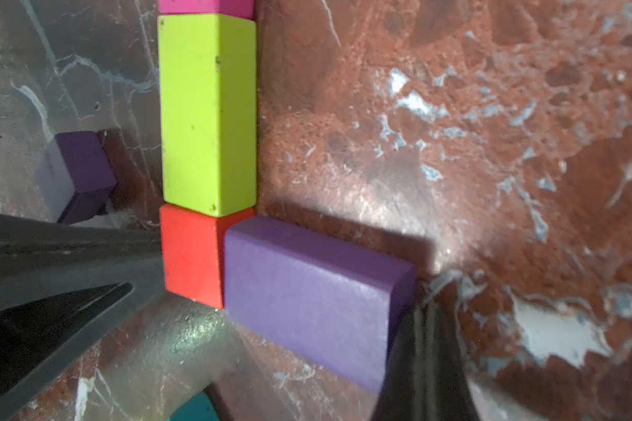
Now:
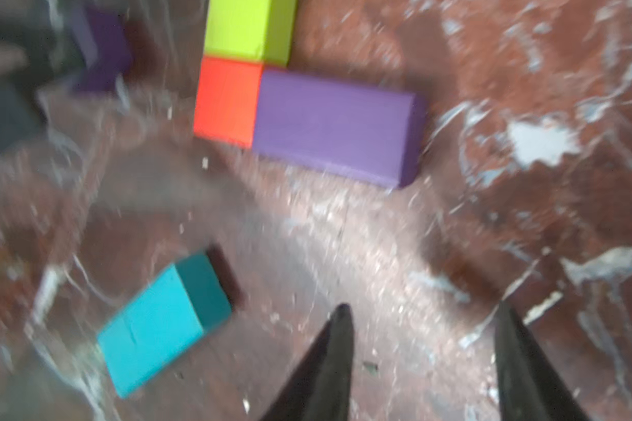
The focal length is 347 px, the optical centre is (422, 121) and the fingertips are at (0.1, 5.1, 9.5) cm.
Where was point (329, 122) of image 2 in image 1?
[295, 301]
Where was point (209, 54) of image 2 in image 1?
[169, 202]
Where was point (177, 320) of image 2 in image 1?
out of view
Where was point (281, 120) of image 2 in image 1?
[250, 291]
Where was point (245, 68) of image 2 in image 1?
[205, 224]
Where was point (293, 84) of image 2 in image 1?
[258, 250]
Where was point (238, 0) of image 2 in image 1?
[187, 146]
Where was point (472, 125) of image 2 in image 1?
[467, 300]
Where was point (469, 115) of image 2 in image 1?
[462, 286]
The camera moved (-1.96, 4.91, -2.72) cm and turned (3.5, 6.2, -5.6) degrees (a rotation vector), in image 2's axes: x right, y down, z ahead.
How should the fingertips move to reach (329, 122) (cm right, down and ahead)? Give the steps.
Match in image 1: (295, 301)
Lens distortion: small
With the camera's turn undone = (295, 301) rotated by (-3.5, -6.2, 5.6) degrees = (225, 322)
Shift in y = 322 - 122 = 200 px
Pixels from centre = 322 - 121 = 201 px
Depth = (focal length × move down - pixels from centre × move ahead) / shift = (347 × 4.91 - 201 × (-2.72)) / 200 = (1703.77 - (-546.72)) / 200 = 2250.49 / 200 = 11.3 cm
Right of the camera = (x - centre x) × depth / focal length = (329 - 422) × 11.3 / 347 = -3.0 cm
Down from the camera = (y - centre y) × depth / focal length = (122 - 121) × 11.3 / 347 = 0.0 cm
From the fingertips = (right, down, depth) - fingertips = (-3.0, 0.0, 11.3) - (0.1, 5.1, 9.5) = (-3.1, -5.1, 1.8) cm
Between the fingers? no
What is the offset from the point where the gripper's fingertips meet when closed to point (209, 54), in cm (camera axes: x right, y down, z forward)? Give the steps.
Match in image 1: (169, 202)
Lens distortion: small
With the camera's turn undone = (169, 202) rotated by (-3.5, -6.2, 5.6) degrees = (93, 203)
Shift in y = 203 - 54 = 149 px
Pixels from centre = 203 - 121 = 82 px
Depth = (focal length × move down - pixels from centre × move ahead) / shift = (347 × 4.91 - 82 × (-2.72)) / 149 = (1703.77 - (-223.04)) / 149 = 1926.81 / 149 = 12.9 cm
Right of the camera ≈ -7.9 cm
Down from the camera ≈ -2.3 cm
From the fingertips = (right, down, depth) - fingertips = (-7.9, -2.3, 12.9) - (0.1, 5.1, 9.5) = (-8.0, -7.4, 3.4) cm
Between the fingers? no
